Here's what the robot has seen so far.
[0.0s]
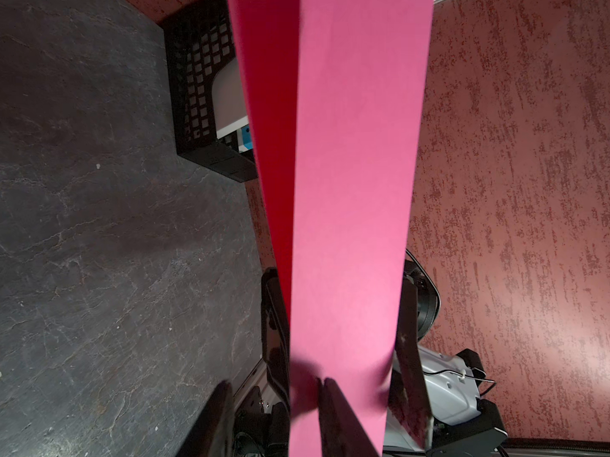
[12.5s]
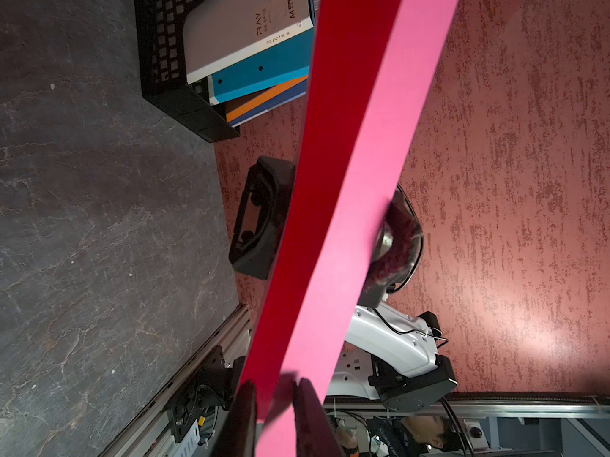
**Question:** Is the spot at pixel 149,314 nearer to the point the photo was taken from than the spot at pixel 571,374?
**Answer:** Yes.

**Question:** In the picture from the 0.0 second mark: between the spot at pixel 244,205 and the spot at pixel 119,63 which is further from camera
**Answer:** spot at pixel 244,205

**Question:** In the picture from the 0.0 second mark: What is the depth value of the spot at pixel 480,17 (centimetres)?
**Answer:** 68.9

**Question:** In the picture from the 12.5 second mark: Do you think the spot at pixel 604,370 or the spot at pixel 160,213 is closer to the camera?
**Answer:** spot at pixel 160,213

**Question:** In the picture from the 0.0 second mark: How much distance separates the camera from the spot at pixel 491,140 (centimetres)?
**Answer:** 70.1

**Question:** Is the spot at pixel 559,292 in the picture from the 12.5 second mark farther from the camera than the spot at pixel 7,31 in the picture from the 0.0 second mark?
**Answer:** Yes.

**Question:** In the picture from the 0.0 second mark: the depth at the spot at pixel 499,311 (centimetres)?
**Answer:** 72.3

